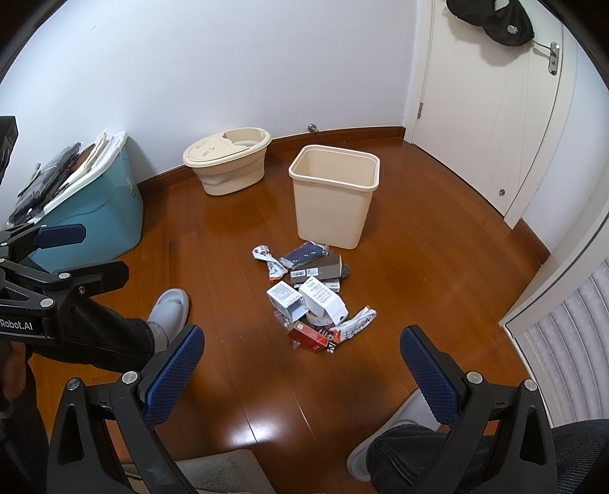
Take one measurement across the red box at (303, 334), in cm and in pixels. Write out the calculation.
Physical size ≈ 8.9 cm
Endpoints: (291, 327), (325, 347)
Size in the image = √((325 - 291)² + (347 - 327)²) = 39 px
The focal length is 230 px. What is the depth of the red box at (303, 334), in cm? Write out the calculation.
Depth = focal length × physical size / size in the image = 230 × 8.9 / 39 = 52.5 cm
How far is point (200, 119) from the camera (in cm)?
86.6
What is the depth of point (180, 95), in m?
0.731
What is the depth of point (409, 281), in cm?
65.9
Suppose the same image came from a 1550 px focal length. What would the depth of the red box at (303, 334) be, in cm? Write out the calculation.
Depth = focal length × physical size / size in the image = 1550 × 8.9 / 39 = 353.7 cm
